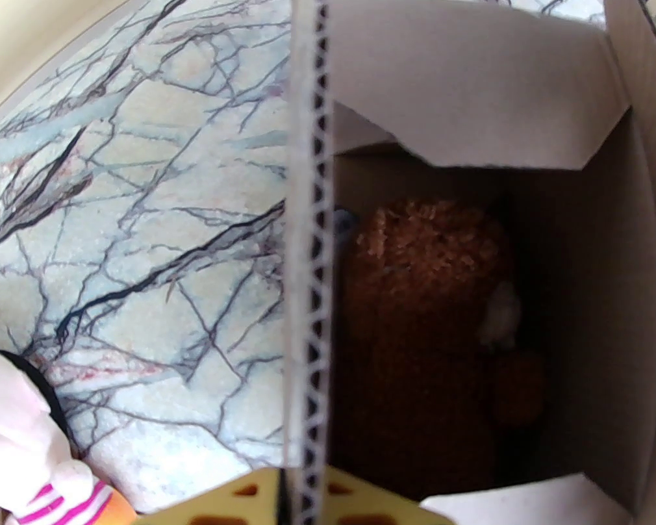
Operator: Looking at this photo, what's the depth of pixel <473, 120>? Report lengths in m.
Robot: approx. 0.123 metres
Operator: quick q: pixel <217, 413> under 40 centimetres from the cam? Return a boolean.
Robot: true
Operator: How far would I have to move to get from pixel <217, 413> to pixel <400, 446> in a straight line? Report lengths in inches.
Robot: approx. 5.2 inches
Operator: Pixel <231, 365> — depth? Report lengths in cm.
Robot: approx. 27.2 centimetres
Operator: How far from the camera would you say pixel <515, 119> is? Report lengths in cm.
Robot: approx. 12.3 centimetres
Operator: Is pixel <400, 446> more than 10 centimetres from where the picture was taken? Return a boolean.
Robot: true
